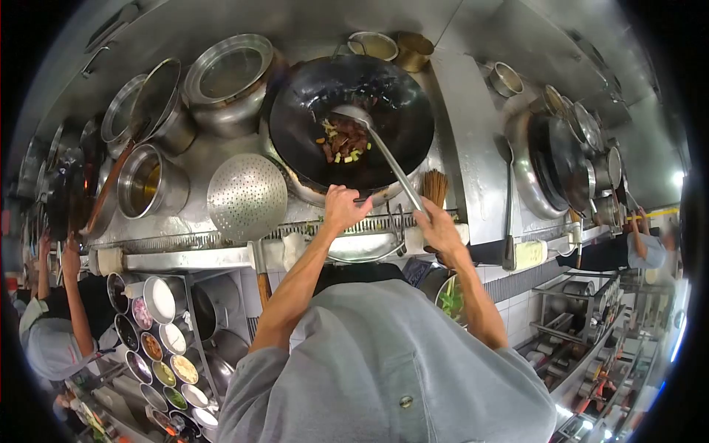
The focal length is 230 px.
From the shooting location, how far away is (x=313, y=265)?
1.434ft

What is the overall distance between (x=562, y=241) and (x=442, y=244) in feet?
2.908

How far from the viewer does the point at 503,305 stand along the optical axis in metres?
1.463

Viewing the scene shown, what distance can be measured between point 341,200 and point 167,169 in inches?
21.03

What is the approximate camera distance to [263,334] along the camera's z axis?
1.048ft

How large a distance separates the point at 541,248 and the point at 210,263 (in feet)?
4.095

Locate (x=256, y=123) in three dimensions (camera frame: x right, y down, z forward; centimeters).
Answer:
(-30.6, -33.7, 64.1)

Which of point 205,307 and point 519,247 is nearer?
point 519,247

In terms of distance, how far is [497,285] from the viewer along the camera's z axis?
1524 millimetres

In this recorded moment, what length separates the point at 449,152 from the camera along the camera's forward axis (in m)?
0.738

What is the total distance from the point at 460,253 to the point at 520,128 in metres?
0.762

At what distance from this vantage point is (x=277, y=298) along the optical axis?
373 millimetres

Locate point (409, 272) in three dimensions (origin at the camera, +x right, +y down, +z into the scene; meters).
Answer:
(0.337, 0.260, 1.247)

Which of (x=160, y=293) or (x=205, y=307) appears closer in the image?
(x=160, y=293)

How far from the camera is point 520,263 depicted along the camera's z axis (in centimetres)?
70.6

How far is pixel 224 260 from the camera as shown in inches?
23.26

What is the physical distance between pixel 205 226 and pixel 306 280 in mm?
487

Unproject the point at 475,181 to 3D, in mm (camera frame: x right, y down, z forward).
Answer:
(436, -159, 696)

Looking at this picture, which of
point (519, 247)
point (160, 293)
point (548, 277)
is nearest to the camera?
point (160, 293)

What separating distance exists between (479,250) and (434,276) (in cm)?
26.8

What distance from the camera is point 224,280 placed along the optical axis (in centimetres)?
94.3

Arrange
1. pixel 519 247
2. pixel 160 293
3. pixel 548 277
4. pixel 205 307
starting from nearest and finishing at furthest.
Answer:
pixel 160 293 < pixel 519 247 < pixel 205 307 < pixel 548 277

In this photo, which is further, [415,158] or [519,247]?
[519,247]
